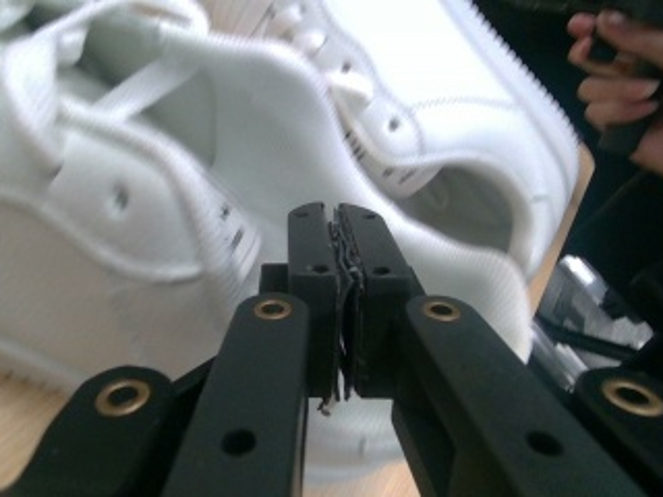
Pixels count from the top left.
Check whether point (454,189) lies at a greater depth than point (589,174). Return a boolean. Answer: False
What's the camera depth reading for point (338,259) (millimeters)? Leave out the unit. Answer: 94
What distance separates point (378,286) from the camera (millimeters)? Leave out the unit. Answer: 83
